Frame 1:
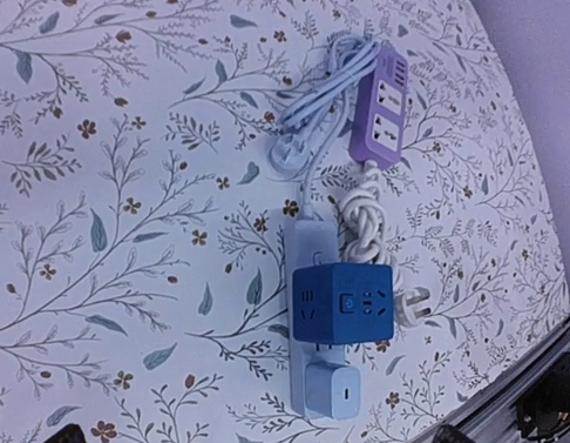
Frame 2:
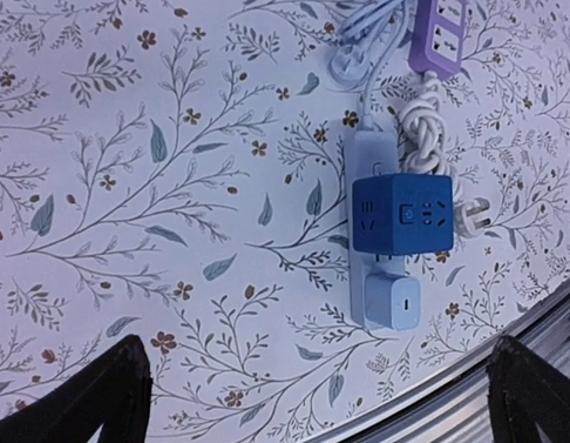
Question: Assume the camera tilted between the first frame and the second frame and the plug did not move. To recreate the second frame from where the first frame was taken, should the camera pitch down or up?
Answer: Down.

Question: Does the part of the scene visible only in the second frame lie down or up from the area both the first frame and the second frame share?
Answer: Down.

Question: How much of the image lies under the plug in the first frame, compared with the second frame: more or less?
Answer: Less.

